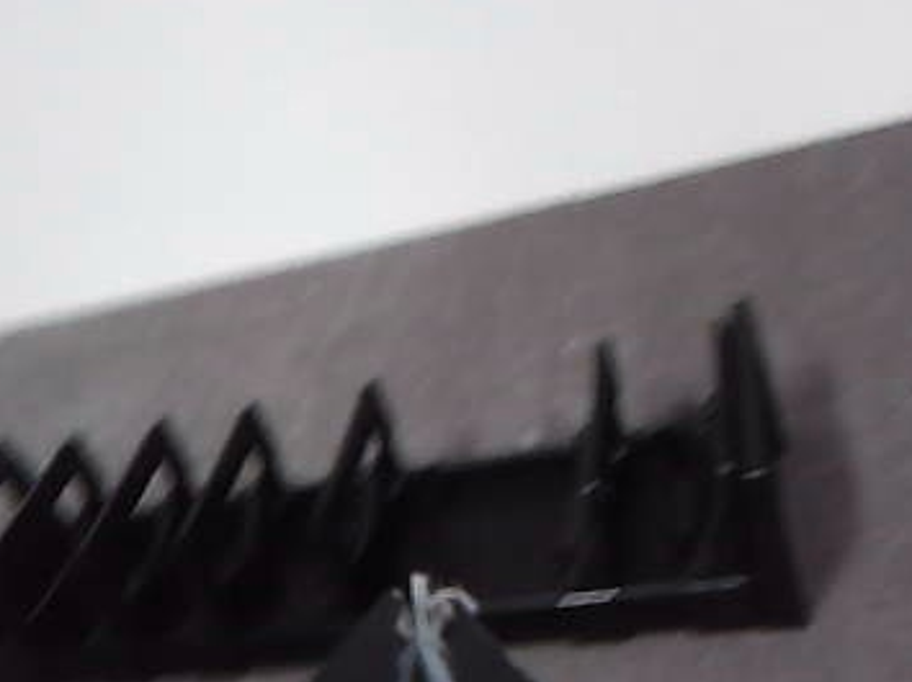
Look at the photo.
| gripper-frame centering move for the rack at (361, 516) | 3.1cm to the left; 17.8cm down. |
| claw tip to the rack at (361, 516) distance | 41.4cm. |
